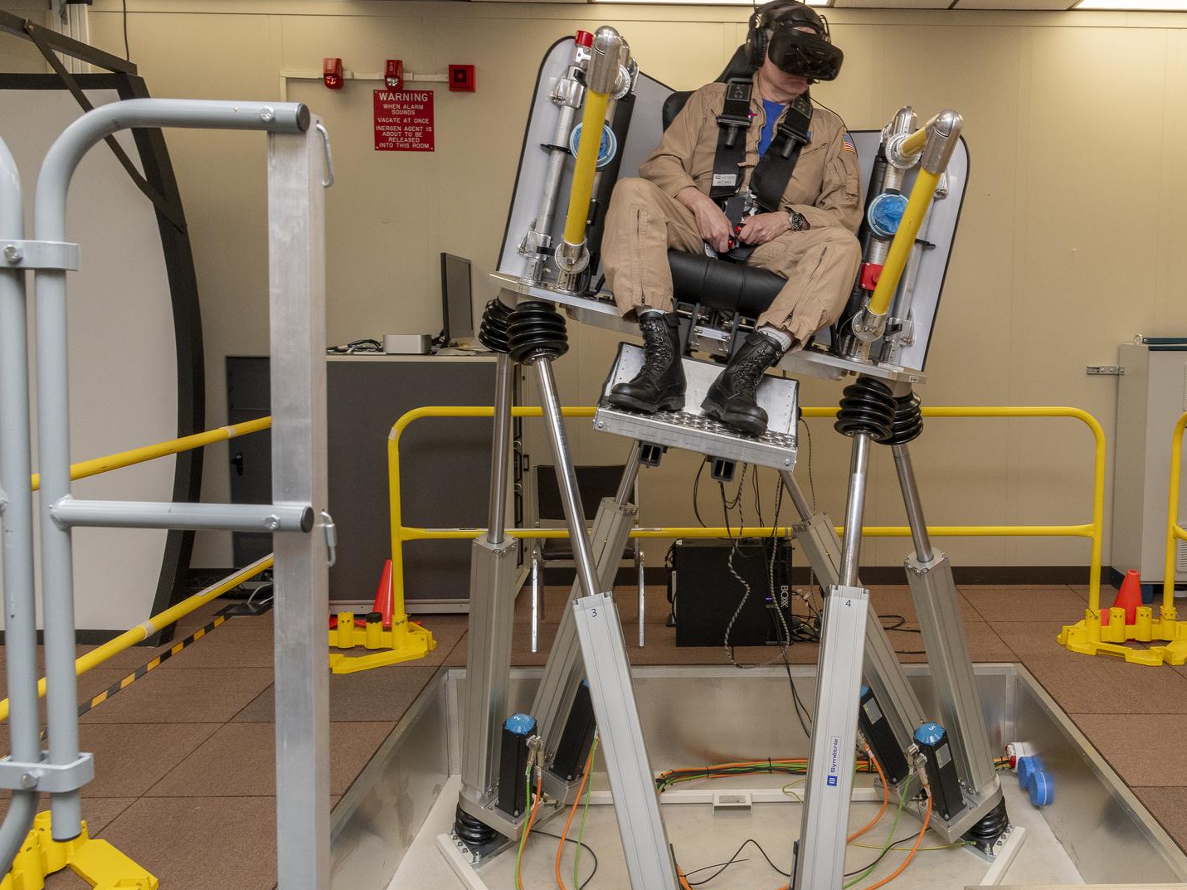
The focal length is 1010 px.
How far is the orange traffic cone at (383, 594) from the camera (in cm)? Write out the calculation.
Edge pixels: (391, 560), (384, 627)
Physical span ≈ 28.7 cm
Span in pixels = sqrt((391 - 384)^2 + (627 - 560)^2) = 67 px
Distance = focal length * physical span / span in pixels = 1010 * 28.7 / 67 = 432.6 cm
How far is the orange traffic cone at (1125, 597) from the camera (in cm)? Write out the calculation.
Edge pixels: (1133, 569), (1127, 625)
Physical span ≈ 24.6 cm
Span in pixels = sqrt((1133 - 1127)^2 + (625 - 569)^2) = 56 px
Distance = focal length * physical span / span in pixels = 1010 * 24.6 / 56 = 443.7 cm
